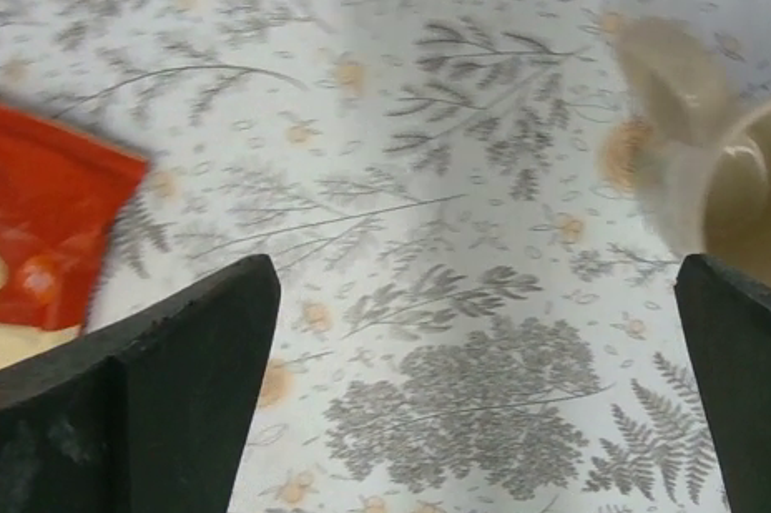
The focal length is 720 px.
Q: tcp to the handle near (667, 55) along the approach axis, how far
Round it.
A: 20 centimeters
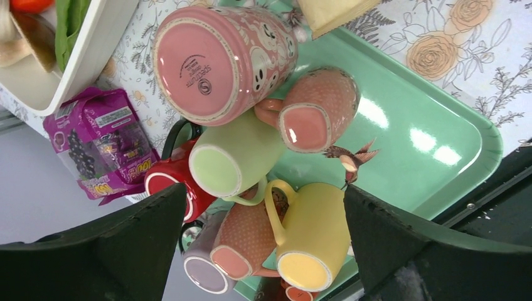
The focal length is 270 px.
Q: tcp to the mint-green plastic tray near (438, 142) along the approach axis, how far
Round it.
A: 10 centimeters
